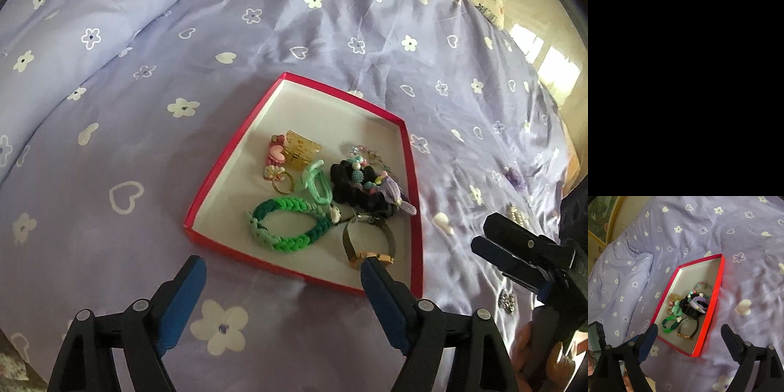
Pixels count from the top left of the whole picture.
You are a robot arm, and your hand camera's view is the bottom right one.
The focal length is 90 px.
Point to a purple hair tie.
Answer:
(698, 306)

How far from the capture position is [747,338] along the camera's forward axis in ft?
0.36

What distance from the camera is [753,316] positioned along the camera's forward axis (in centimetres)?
12.7

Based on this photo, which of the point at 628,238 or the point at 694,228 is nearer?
the point at 694,228

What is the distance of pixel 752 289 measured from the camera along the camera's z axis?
15.6cm

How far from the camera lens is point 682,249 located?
0.46 meters

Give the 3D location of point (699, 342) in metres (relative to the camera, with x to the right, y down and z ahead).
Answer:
(0.025, 0.092, 0.158)

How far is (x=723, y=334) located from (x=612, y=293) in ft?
2.66

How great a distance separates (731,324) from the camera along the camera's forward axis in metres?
0.14

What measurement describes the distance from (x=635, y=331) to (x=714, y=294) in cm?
42.4

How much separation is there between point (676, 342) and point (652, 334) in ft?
0.49

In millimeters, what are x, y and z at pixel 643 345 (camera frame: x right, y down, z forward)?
(-40, 47, 70)

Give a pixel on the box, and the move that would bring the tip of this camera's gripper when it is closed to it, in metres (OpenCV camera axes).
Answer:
[716,286], offset (0.067, -0.062, 0.082)

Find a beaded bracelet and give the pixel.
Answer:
(704, 286)

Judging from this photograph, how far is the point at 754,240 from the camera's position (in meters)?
0.19

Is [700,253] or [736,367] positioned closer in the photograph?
[736,367]

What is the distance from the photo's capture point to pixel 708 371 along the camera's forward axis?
0.382ft

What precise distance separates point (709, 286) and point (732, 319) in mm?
122

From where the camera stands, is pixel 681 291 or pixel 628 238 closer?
pixel 681 291

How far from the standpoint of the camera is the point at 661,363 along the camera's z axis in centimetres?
20.0
